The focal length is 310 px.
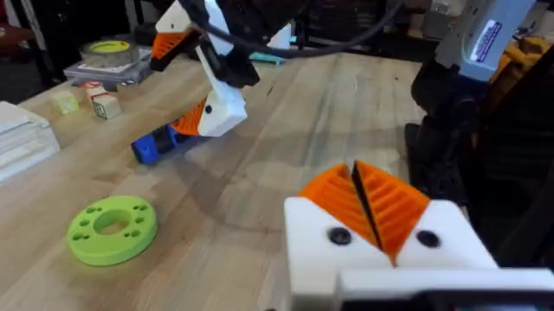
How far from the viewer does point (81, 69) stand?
0.641 meters

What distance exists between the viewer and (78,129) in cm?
52.4

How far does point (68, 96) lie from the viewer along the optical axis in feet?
1.823

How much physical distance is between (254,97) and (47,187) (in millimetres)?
387

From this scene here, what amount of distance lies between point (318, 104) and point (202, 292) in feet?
1.458

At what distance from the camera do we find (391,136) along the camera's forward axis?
0.553 meters

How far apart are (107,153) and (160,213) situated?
164 mm

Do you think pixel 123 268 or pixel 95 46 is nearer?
pixel 123 268

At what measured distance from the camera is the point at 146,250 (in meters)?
0.340

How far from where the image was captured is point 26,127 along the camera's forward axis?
443 mm

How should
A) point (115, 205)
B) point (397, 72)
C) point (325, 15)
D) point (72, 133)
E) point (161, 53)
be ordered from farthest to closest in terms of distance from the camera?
point (325, 15) > point (397, 72) > point (72, 133) > point (161, 53) > point (115, 205)

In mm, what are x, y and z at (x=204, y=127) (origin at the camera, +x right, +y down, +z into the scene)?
(-82, -37, 368)

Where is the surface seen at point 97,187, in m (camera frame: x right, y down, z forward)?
(-0.233, 0.037, 0.415)

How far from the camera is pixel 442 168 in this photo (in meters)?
0.449

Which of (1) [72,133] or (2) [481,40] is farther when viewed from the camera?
(1) [72,133]

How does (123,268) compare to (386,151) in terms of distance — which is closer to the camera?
(123,268)

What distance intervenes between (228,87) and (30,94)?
2.844 m

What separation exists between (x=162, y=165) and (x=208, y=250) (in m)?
0.171

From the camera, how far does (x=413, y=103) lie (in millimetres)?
670

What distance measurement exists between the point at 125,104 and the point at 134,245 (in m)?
0.367

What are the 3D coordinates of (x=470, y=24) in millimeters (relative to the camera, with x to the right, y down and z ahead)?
(239, -164, 385)

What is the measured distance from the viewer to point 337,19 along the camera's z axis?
1.695 metres

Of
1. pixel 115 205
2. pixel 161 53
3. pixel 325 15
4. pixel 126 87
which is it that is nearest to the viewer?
pixel 115 205
